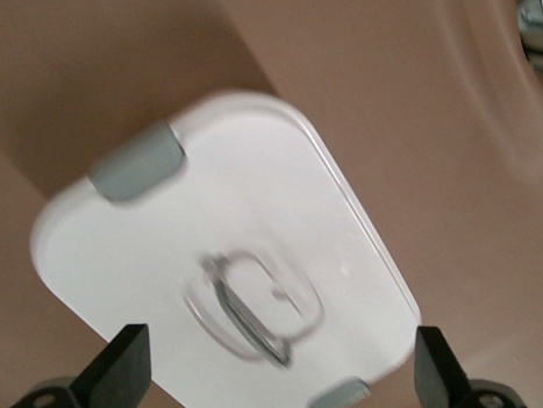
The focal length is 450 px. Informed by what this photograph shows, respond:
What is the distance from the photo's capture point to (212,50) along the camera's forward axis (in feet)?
1.449

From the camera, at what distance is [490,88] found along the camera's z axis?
19.77 inches

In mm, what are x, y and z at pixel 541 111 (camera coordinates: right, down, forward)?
(335, -115, 526)

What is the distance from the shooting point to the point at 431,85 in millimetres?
490

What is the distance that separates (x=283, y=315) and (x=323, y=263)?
62 millimetres

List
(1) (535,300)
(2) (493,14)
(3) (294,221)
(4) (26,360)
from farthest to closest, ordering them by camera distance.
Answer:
1. (1) (535,300)
2. (4) (26,360)
3. (2) (493,14)
4. (3) (294,221)

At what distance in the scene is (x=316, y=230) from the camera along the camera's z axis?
37.1cm

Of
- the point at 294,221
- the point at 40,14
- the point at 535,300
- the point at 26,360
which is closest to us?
the point at 294,221

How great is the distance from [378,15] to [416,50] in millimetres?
59

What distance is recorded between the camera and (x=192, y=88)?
455 mm

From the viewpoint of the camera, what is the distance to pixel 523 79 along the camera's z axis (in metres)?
0.503

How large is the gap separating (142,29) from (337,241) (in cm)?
26.7

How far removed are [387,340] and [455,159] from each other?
0.239 m

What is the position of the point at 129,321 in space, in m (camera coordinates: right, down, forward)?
(-0.115, 0.096, 0.385)

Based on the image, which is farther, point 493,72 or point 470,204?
point 470,204

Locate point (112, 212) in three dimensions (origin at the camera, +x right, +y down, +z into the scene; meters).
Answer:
(-0.113, 0.005, 0.333)

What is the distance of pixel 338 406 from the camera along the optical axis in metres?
0.461

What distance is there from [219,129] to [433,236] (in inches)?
14.94

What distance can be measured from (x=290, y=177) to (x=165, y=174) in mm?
90

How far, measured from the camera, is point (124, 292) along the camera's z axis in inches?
14.60

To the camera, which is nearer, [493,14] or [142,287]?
[142,287]

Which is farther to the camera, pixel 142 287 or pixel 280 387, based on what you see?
pixel 280 387

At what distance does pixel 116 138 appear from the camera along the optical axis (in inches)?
18.38
